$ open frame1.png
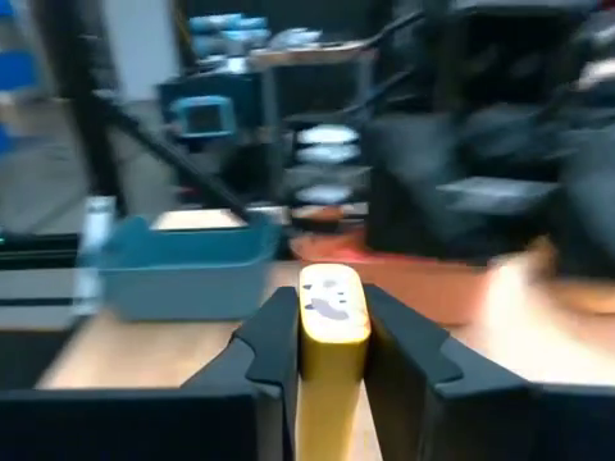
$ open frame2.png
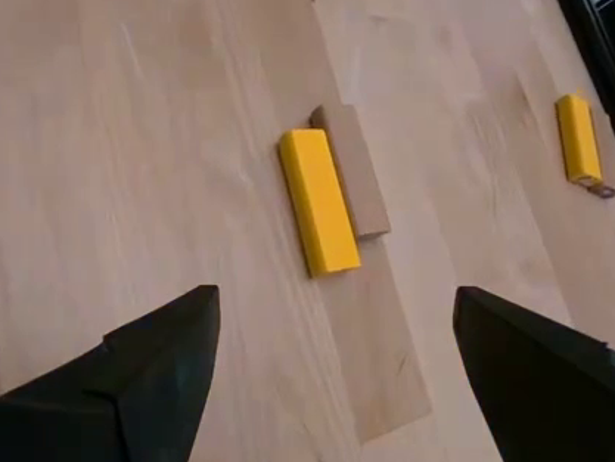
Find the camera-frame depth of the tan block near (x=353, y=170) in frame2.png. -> It's roughly 25.6 cm from the lens.
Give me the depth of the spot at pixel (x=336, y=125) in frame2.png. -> Estimated at 25.9 cm.
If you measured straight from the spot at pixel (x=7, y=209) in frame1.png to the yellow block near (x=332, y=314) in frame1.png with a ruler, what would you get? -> Straight line: 364.9 cm.
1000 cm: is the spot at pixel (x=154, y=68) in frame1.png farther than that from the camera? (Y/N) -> N.
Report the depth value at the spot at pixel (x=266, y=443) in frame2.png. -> Maybe 20.5 cm.
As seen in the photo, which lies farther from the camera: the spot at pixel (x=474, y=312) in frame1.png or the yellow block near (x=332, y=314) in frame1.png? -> The more distant is the spot at pixel (x=474, y=312) in frame1.png.
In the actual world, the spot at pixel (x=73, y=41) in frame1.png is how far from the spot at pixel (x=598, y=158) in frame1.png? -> Approximately 49.4 cm.
